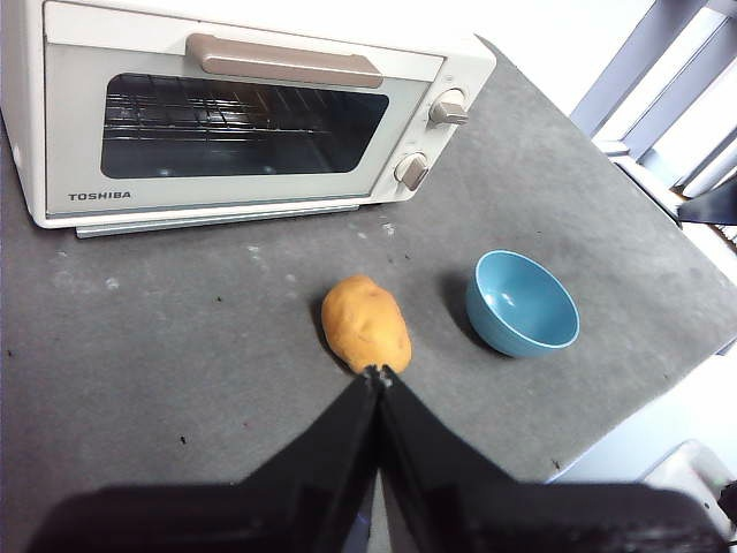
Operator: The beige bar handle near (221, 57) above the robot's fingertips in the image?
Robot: Yes.
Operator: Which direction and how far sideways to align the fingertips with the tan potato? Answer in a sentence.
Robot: Seen from the wrist camera, the tan potato is offset from the fingertips by 1.1 centimetres to the left.
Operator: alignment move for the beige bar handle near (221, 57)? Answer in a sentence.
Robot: To center the beige bar handle on the tool axis, the gripper moves 9.2 centimetres to the left and 8.4 centimetres up.
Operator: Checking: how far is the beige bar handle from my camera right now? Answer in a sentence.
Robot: In this image, the depth of the beige bar handle is roughly 30.8 centimetres.
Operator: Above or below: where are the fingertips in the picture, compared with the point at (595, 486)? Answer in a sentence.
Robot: The fingertips appear above the point at (595, 486) in the picture.
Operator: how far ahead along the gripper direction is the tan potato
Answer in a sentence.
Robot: The fingertips would come level with the tan potato after a forward move of 27.5 centimetres.
